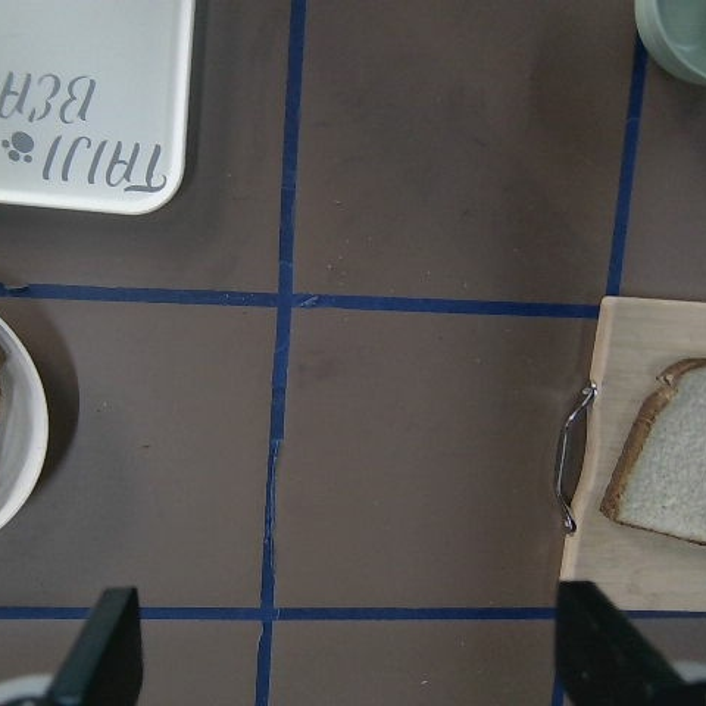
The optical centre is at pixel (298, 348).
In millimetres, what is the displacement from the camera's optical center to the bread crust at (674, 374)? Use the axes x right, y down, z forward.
(266, 18, 481)

